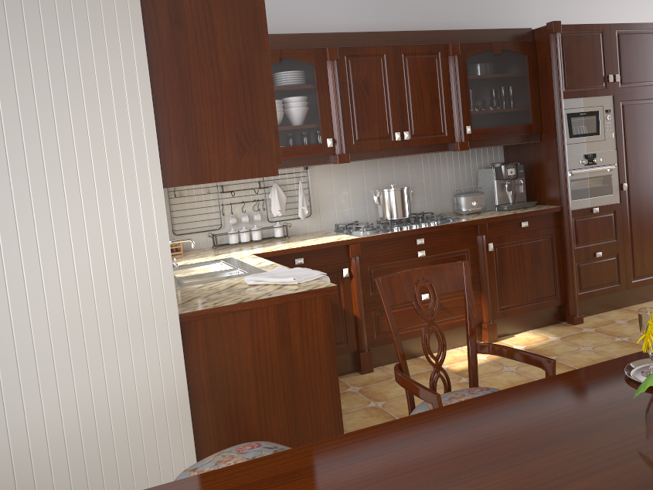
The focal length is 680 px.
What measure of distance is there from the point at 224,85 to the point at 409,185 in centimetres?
255

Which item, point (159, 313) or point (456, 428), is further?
point (159, 313)

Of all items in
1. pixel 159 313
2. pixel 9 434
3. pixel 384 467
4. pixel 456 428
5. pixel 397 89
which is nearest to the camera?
pixel 384 467

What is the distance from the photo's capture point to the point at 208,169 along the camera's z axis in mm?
2449

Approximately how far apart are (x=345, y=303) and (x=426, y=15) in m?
2.16

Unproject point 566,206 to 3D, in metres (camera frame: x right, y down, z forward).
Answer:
(1.61, -0.26, 4.52)

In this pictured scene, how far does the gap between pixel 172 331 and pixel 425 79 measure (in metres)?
2.59

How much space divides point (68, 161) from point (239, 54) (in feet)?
2.47

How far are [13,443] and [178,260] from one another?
1990mm

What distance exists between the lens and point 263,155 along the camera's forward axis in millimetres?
2519

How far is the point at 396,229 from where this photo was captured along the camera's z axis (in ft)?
13.6

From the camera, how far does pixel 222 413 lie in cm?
253

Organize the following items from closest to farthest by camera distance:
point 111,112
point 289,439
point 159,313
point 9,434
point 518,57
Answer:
point 9,434 → point 111,112 → point 159,313 → point 289,439 → point 518,57

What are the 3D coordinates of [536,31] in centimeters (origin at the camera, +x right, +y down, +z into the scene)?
(143, -145, 452)

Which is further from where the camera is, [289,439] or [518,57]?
[518,57]

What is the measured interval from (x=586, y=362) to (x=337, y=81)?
2167 mm

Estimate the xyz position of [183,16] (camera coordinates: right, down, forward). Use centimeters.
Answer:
(-50, -80, 237)

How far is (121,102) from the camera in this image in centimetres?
219

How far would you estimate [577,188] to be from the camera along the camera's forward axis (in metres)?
4.64

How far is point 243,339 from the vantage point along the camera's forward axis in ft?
8.30

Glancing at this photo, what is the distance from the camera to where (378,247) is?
13.5 ft

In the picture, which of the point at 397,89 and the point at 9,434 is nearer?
the point at 9,434

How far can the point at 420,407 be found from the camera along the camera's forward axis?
1.98 metres
